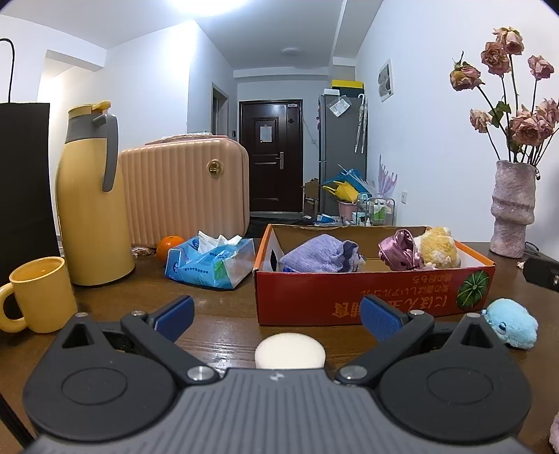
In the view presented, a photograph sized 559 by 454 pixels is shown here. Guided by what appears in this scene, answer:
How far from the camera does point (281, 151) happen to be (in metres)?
4.650

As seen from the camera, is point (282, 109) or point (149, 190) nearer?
point (149, 190)

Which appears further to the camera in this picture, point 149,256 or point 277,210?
point 277,210

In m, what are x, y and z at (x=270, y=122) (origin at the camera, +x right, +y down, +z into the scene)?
(-0.150, -2.035, 4.521)

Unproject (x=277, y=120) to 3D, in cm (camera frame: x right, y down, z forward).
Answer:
(-0.9, -206.7, 449.5)

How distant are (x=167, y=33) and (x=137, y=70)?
580 millimetres

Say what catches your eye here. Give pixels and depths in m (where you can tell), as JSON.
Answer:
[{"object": "light blue plush", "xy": [512, 322]}, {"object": "purple knit cloth", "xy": [319, 257], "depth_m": 0.343}, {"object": "white round sponge", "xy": [290, 353], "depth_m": 0.202}, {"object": "blue tissue pack", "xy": [210, 259], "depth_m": 0.391}, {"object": "pink case", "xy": [184, 190], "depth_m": 0.496}, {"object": "yellow mug", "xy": [40, 295]}]

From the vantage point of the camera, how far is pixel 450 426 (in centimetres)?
3.4

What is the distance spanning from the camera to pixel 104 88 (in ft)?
7.847

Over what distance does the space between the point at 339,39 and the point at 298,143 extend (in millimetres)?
2201

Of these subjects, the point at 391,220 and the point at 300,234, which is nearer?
the point at 300,234

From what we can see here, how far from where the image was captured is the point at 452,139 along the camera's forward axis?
1061 mm

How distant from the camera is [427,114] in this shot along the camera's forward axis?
50.83 inches

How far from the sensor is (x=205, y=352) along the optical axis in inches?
9.58

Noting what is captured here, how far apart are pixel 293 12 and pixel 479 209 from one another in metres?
2.773

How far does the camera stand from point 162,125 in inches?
97.97

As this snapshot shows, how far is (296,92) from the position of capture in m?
4.271

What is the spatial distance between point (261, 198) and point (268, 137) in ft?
3.842
